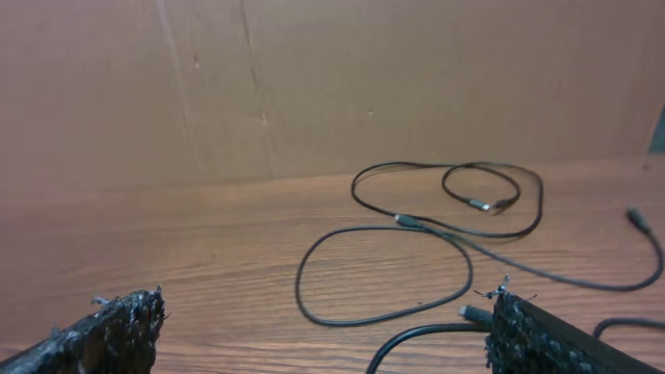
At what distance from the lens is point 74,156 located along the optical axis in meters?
0.677

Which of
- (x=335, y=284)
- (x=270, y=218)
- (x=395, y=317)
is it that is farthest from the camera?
(x=270, y=218)

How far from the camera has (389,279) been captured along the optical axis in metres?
0.367

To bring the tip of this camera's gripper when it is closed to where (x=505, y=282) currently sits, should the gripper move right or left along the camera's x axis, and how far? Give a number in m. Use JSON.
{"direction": "right", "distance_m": 0.171}

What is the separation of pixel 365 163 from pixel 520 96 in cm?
28.3

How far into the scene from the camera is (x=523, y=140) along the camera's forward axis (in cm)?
58.7

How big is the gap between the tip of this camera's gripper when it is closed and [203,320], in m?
0.299

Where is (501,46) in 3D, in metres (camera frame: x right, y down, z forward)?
(0.272, -0.220, 0.529)

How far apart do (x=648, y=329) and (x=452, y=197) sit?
0.869ft

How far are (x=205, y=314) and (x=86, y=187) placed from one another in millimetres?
537

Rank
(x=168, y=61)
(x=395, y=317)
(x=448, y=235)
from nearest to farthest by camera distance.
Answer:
(x=395, y=317) < (x=448, y=235) < (x=168, y=61)

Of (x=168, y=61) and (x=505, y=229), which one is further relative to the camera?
(x=168, y=61)

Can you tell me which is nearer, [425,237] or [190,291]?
[190,291]

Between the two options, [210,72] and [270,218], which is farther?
[210,72]

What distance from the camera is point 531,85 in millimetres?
550

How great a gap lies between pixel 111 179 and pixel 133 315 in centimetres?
73.3

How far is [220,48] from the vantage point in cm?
56.7

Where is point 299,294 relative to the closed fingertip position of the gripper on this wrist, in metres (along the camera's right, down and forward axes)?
(-0.032, 0.083, 0.267)

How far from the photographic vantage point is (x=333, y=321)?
32.0 centimetres

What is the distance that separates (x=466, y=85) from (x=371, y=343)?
1.462 feet

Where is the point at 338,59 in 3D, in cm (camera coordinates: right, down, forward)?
(1.4, -20.9, 55.9)

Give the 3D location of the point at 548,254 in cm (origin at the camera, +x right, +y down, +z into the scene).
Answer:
(24.5, 7.7, 37.4)

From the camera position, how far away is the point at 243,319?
0.339 meters

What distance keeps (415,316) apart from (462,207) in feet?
0.718

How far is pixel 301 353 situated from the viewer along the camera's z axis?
0.295 metres

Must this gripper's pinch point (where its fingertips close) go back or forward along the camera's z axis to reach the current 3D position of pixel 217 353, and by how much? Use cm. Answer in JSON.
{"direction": "forward", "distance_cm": 21.0}

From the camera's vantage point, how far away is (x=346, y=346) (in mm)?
297
